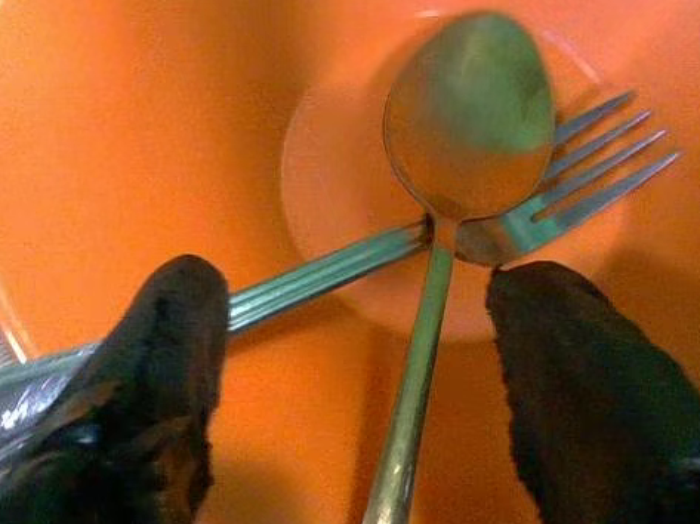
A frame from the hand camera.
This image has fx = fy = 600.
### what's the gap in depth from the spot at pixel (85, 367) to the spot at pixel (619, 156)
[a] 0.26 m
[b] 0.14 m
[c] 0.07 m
[c] 0.07 m

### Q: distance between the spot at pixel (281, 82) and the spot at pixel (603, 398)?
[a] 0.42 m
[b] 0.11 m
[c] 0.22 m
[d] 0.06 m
[b] 0.11 m

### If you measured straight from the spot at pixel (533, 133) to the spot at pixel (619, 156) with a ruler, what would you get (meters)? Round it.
0.02 m

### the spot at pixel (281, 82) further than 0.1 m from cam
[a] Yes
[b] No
[a] Yes

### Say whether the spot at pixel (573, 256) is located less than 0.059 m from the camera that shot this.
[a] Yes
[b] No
[b] No

